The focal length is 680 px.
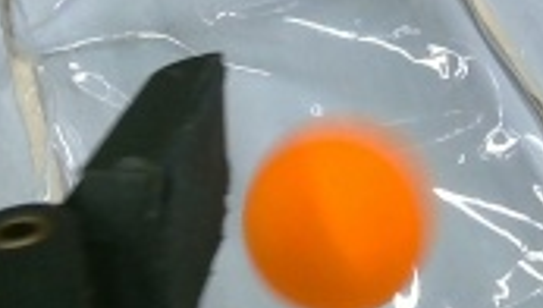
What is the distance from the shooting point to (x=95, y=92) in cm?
33.5

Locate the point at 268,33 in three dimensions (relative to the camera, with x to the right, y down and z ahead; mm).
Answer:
(-1, -63, 349)

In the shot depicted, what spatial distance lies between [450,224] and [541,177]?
0.181ft

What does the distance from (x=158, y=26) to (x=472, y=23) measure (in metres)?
0.17

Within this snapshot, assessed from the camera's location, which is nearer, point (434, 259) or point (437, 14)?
point (434, 259)

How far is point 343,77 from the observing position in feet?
1.13

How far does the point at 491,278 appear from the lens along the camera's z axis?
0.32 m

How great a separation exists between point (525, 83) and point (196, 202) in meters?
0.30

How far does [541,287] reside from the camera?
0.32 metres

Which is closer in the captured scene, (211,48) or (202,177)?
(202,177)

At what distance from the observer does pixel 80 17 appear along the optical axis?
1.125ft

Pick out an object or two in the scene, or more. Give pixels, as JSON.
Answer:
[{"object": "orange ball", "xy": [334, 218]}]

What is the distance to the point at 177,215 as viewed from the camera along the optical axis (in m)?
0.08

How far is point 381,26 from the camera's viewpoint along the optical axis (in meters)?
0.36

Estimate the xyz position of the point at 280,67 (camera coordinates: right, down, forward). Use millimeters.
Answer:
(5, -44, 344)

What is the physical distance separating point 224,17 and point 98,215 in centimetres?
28.4

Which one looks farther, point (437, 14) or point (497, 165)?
point (437, 14)

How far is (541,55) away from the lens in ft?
1.17
